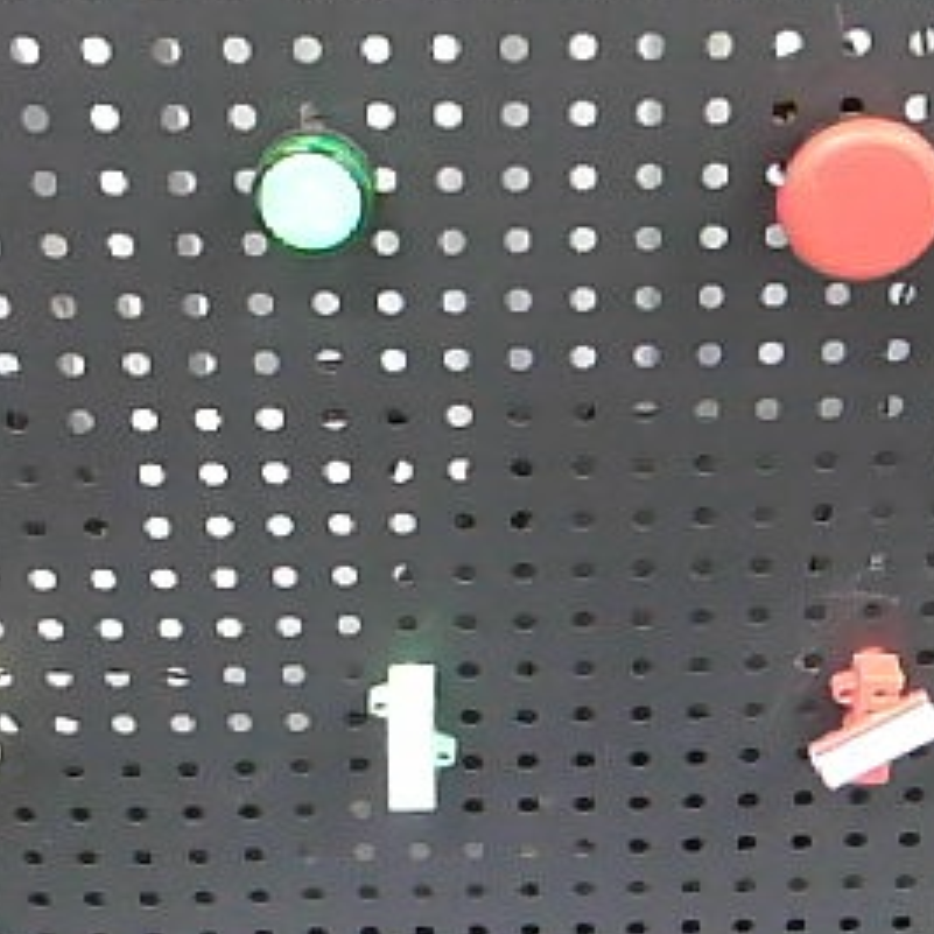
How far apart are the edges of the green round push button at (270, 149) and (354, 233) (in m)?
0.03
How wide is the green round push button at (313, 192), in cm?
2.8
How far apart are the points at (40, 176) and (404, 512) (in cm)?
12.3
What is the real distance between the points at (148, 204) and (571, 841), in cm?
22.0
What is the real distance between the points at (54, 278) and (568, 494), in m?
0.14
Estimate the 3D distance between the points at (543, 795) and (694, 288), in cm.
16.0
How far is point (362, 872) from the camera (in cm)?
50.2
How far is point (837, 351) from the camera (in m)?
0.43
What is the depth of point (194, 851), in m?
0.50
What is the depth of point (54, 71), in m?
0.39
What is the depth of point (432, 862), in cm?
50.0
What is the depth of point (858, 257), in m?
0.39
